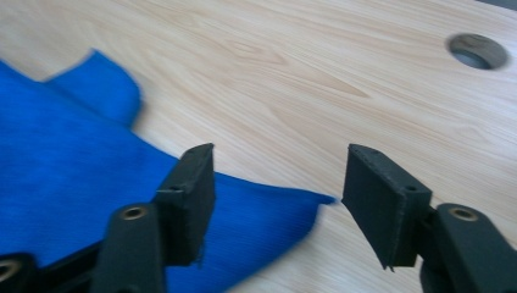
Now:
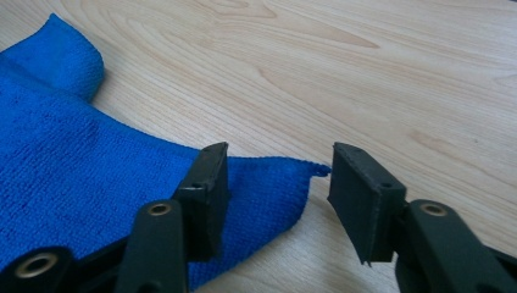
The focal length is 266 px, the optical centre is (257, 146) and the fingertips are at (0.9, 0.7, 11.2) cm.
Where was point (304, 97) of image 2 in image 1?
[309, 135]
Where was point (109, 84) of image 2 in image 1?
[146, 114]
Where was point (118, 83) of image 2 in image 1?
[154, 113]
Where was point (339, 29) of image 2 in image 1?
[337, 79]
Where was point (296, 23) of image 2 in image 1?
[302, 71]
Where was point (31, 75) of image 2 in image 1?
[78, 101]
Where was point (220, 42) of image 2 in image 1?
[239, 82]
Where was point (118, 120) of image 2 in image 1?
[155, 145]
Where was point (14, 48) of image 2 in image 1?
[63, 77]
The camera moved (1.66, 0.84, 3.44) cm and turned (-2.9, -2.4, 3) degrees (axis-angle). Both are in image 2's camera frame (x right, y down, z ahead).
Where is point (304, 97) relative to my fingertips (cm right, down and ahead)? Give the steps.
In image 1: (309, 135)
Lens distortion: small
Without the rotation = (309, 135) rotated by (2.9, 2.4, -3) degrees = (320, 118)
Shift in y = 118 - 97 = 21 px
Pixels from centre = 118 - 146 = -28 px
Depth = (focal length · move down - pixels from centre · move ahead) / shift = (266 · 0.84 - (-28) · 3.44) / 21 = (223.44 - (-96.32)) / 21 = 319.76 / 21 = 15.2 cm
Right of the camera = (x - centre x) · depth / focal length = (304 - 257) · 15.2 / 266 = 2.7 cm
Down from the camera = (y - centre y) · depth / focal length = (97 - 146) · 15.2 / 266 = -2.8 cm
From the fingertips = (right, down, depth) - fingertips = (2.7, -2.8, 15.2) - (0.9, 0.7, 11.2) = (1.8, -3.5, 4.0) cm
Would the fingertips close on that exact spot? no
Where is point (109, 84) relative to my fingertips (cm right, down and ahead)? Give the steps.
In image 1: (146, 114)
Lens distortion: small
Without the rotation = (146, 114) rotated by (2.9, 2.4, -3) degrees = (156, 106)
Shift in x = 156 - 109 = 47 px
Pixels from centre = 156 - 257 = -101 px
Depth = (focal length · move right - pixels from centre · move ahead) / shift = (266 · 1.66 - (-101) · 3.44) / 47 = (441.56 - (-347.44)) / 47 = 789 / 47 = 16.8 cm
Right of the camera ≈ -9.5 cm
Down from the camera ≈ -3.9 cm
From the fingertips = (right, down, depth) - fingertips = (-9.5, -3.9, 16.8) - (0.9, 0.7, 11.2) = (-10.4, -4.6, 5.6) cm
Would the fingertips close on that exact spot? no
